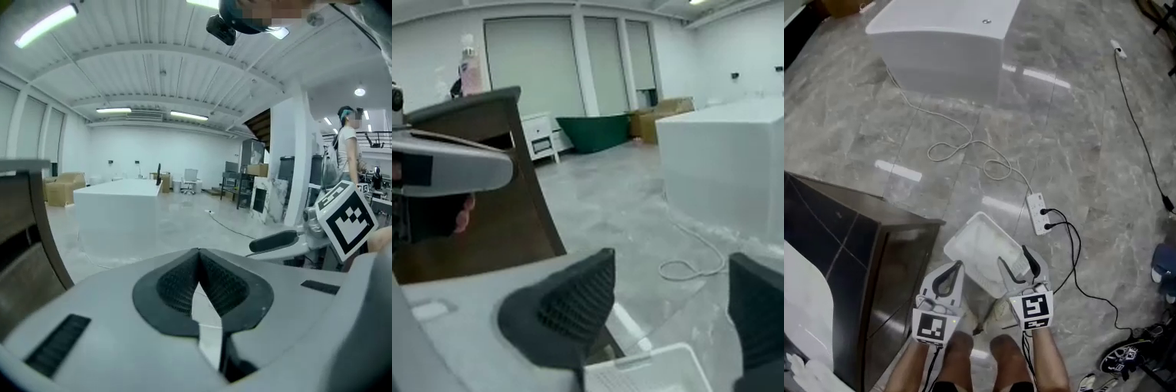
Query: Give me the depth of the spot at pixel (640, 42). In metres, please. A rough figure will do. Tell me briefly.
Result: 3.9 m.
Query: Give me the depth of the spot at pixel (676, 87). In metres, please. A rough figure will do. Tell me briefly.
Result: 4.3 m.
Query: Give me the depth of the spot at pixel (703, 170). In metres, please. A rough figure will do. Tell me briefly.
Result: 0.9 m.
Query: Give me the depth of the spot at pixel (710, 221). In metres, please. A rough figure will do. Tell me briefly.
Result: 1.0 m.
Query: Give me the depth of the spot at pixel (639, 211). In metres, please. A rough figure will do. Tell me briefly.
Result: 1.4 m.
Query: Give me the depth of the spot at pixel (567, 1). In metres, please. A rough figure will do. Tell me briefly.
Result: 2.9 m.
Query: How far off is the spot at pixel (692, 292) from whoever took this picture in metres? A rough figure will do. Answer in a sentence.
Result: I'd say 0.7 m.
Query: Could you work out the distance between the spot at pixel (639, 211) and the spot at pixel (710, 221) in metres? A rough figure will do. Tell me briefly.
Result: About 0.5 m.
